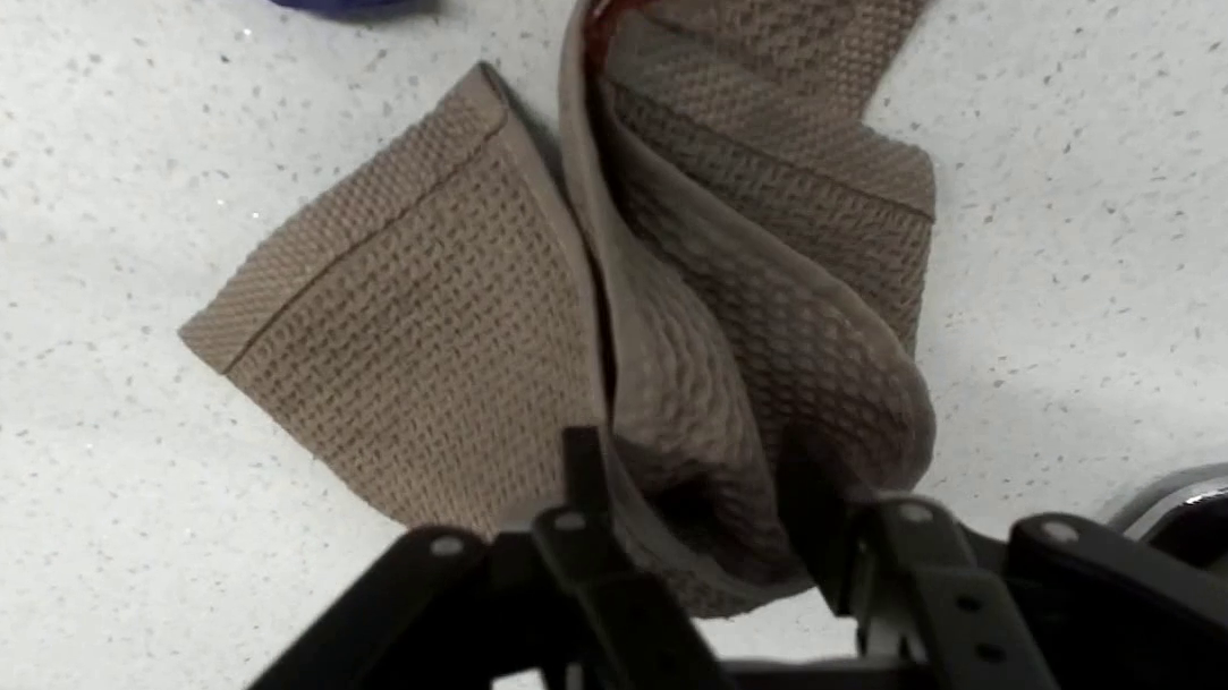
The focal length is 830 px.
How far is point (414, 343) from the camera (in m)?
0.227
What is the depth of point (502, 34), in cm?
20.6
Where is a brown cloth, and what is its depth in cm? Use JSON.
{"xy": [457, 315], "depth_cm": 22.0}
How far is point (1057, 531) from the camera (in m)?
0.118
